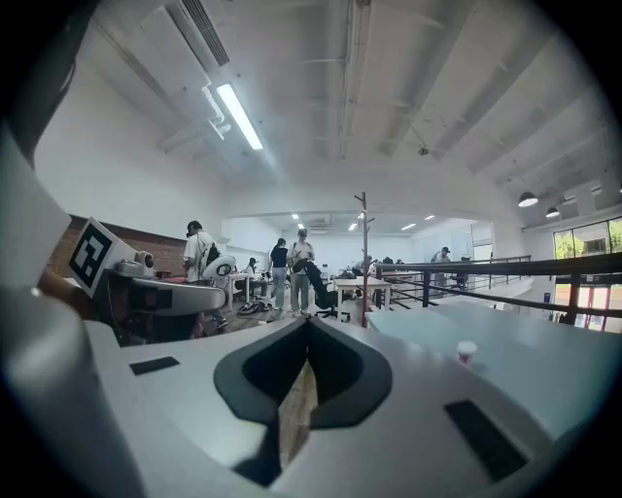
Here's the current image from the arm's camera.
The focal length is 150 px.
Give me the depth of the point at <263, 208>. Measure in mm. 3235 mm
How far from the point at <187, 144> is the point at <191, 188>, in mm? 882 mm
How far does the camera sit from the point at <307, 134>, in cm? 246.9 cm
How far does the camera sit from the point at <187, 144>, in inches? 78.4 in
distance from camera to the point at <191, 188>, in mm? 2336 mm
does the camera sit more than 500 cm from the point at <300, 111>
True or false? false
